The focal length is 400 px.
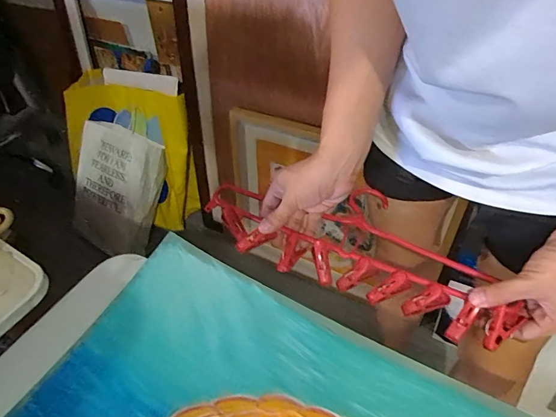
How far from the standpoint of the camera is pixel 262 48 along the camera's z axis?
89.5cm

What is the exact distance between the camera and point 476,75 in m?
0.27

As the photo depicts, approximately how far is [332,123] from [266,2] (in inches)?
21.37

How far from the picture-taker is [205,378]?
40.6cm

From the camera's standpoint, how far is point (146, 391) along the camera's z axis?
40.2 centimetres

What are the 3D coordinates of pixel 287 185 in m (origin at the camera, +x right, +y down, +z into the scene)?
(0.012, -0.027, 0.466)

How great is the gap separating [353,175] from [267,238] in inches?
5.54

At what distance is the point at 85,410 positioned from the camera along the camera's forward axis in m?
0.39

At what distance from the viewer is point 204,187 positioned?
133.6 centimetres

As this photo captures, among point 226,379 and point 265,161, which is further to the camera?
point 265,161

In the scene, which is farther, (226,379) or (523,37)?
(226,379)

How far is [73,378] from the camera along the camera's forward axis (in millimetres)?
408

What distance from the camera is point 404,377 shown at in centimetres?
39.7

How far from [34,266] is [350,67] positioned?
38.8 centimetres

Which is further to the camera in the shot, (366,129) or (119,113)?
(119,113)

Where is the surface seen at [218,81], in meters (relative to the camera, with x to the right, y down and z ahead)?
(-0.150, -0.321, 0.999)

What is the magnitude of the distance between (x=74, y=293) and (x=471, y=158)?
0.48m

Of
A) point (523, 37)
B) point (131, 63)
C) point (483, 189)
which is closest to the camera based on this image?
point (523, 37)

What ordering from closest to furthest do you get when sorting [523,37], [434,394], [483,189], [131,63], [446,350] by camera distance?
[523,37] < [434,394] < [483,189] < [446,350] < [131,63]

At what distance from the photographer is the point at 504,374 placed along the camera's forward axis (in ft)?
1.75

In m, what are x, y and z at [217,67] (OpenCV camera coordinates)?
(-0.150, -0.348, 0.977)

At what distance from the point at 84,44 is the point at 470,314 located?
145.1cm

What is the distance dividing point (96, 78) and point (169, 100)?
1.161 ft
